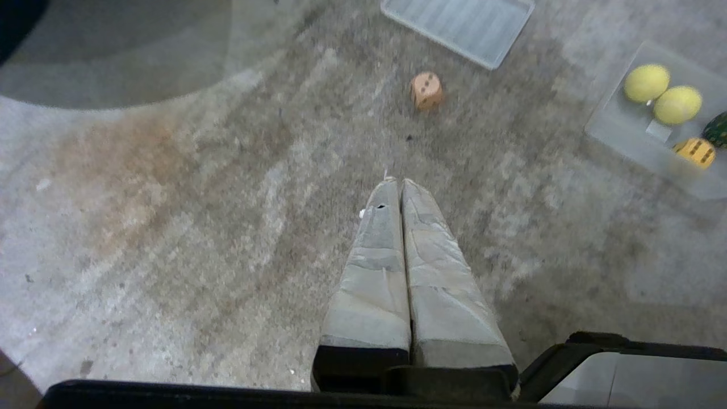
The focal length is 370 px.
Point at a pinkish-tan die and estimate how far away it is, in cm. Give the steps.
Pixel: (426, 91)
Endpoints: (425, 72), (429, 108)
Apparent size = √((429 − 425)² + (108 − 72)²) = 36 px
True size ≈ 6.5 cm
Depth = focal length × true size / apparent size = 370 × 6.5 / 36 = 66.8 cm
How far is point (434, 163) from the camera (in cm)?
68.3
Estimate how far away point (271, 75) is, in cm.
72.9
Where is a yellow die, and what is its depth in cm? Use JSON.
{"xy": [696, 153], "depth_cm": 62.7}
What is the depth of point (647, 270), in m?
0.635
